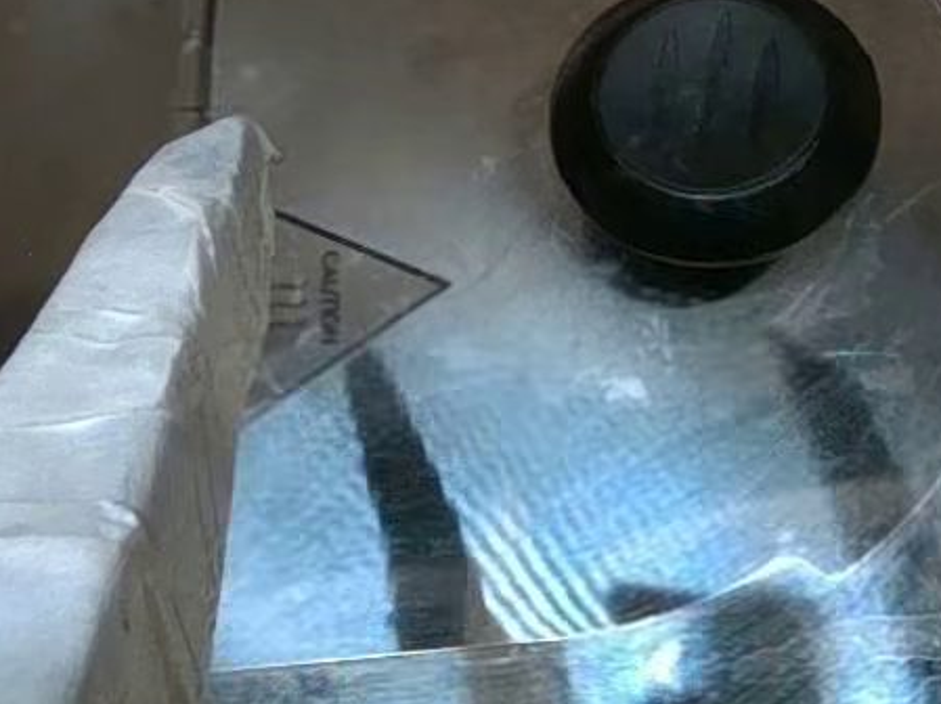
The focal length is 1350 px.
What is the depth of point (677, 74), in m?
0.182
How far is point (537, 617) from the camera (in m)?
0.168
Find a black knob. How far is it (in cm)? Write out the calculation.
Position in the image: (711, 103)
Edges: (552, 120), (879, 120)
Apparent size = 879 − 552 = 327 px
Real size ≈ 4.4 cm
Distance = focal length × real size / apparent size = 1350 × 4.4 / 327 = 18.2 cm
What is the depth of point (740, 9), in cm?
18.5
